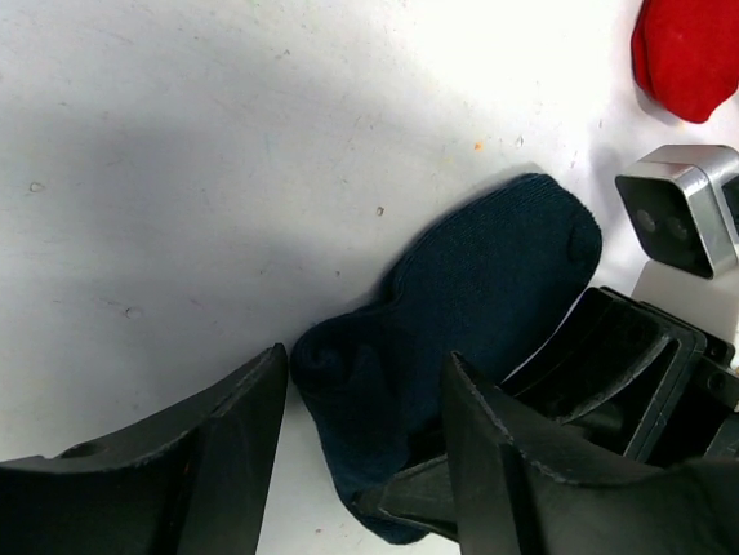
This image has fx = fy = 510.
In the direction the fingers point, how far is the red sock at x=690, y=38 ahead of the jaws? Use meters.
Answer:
Something like 0.132 meters.
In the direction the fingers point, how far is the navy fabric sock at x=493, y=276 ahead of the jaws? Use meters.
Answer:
Something like 0.046 meters.
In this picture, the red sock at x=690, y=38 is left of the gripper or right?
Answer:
The answer is right.
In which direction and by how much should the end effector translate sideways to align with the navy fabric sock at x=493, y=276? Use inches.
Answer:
From here, 1.9 inches to the right.
